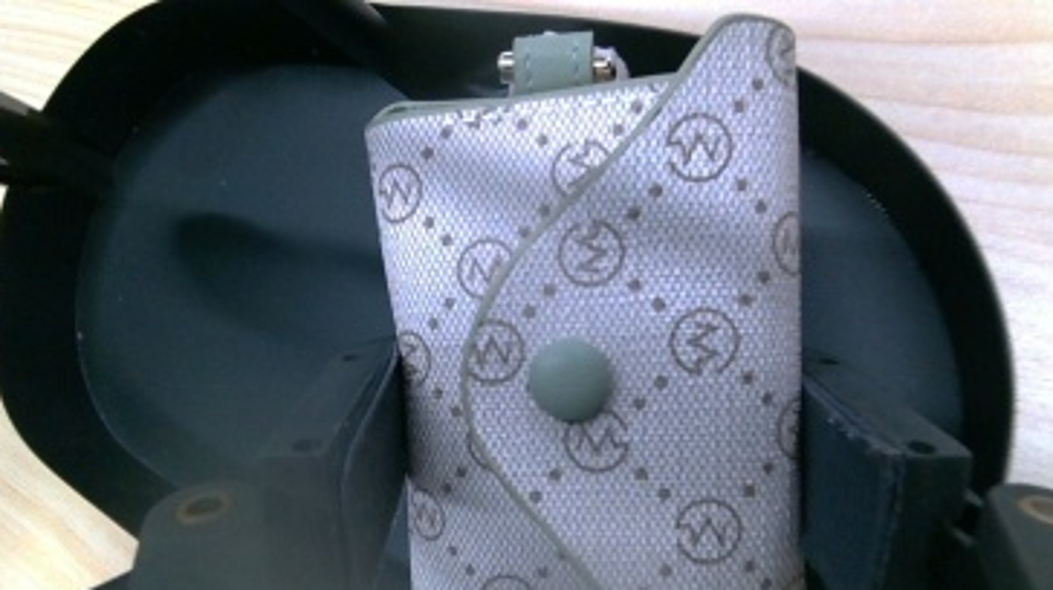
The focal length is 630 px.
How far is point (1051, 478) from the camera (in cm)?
11.1
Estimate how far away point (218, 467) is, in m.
0.197
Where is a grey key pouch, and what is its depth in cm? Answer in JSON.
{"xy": [594, 391], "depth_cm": 7.9}
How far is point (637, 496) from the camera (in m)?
0.081
